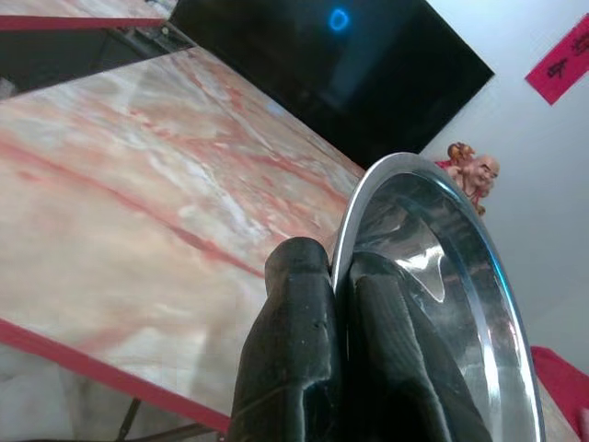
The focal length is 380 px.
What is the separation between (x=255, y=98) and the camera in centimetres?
86.2

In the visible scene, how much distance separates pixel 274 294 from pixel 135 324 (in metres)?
0.189

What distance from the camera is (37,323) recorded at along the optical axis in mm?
192

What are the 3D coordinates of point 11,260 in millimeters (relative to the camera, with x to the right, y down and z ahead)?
(-163, 22, 208)

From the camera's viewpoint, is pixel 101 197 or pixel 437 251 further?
pixel 101 197

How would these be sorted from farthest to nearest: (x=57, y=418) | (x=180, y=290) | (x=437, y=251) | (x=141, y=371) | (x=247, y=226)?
(x=57, y=418) > (x=247, y=226) > (x=180, y=290) > (x=141, y=371) > (x=437, y=251)

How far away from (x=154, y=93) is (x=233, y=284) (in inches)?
13.12

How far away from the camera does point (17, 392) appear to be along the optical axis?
0.805 meters

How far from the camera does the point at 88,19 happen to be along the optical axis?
585 millimetres

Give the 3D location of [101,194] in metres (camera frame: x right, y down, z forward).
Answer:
(-0.156, -0.021, 0.292)

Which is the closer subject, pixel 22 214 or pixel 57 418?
pixel 22 214

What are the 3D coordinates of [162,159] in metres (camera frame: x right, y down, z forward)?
(-0.143, -0.064, 0.391)

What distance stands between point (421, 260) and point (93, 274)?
19.9cm

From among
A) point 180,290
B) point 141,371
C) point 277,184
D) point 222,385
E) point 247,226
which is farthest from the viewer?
point 277,184

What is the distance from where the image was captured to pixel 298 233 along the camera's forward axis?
1.540 feet

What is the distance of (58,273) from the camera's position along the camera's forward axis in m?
0.221

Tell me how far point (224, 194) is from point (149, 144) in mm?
95

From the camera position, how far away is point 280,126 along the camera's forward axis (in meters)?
0.818

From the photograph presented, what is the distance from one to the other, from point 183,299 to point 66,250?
0.083 m

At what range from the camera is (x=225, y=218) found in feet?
1.252

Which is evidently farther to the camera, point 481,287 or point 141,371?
point 141,371

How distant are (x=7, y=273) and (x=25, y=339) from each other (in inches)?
1.58

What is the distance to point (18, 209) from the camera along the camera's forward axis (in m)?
0.235
